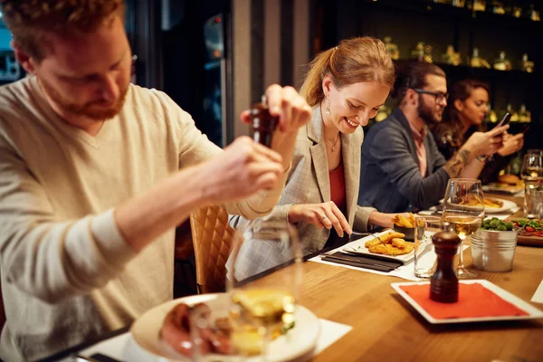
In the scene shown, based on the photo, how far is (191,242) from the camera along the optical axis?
337 cm

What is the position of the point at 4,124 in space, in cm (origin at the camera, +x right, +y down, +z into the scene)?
(-56, -12, 103)

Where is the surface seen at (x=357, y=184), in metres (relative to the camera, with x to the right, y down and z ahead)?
(0.37, 0.01, 2.13)

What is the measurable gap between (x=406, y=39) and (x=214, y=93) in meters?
1.91

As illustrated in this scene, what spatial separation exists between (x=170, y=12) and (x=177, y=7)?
0.68 feet

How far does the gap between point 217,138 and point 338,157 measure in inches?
90.6

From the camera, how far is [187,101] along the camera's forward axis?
454cm

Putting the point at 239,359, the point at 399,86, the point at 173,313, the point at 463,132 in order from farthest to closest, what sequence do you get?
the point at 463,132 → the point at 399,86 → the point at 173,313 → the point at 239,359

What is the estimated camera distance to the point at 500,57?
16.9ft

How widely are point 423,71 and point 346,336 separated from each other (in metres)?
2.59

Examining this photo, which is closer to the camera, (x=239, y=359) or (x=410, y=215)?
(x=239, y=359)

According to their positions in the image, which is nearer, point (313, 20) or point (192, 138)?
point (192, 138)

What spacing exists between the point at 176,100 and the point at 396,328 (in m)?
3.88

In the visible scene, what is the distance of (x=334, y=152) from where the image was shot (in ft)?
6.99

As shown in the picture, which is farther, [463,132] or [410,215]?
[463,132]

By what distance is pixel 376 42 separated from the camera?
2131 millimetres

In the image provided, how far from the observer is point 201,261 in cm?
179

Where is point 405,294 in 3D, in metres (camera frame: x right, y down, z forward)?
(0.31, 0.27, 1.14)

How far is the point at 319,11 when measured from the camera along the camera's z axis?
434 centimetres

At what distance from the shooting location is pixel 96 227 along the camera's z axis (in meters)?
0.84

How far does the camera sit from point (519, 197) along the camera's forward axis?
309cm

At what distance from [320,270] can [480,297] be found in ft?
1.40

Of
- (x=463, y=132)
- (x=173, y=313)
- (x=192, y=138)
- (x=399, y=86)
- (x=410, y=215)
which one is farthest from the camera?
(x=463, y=132)
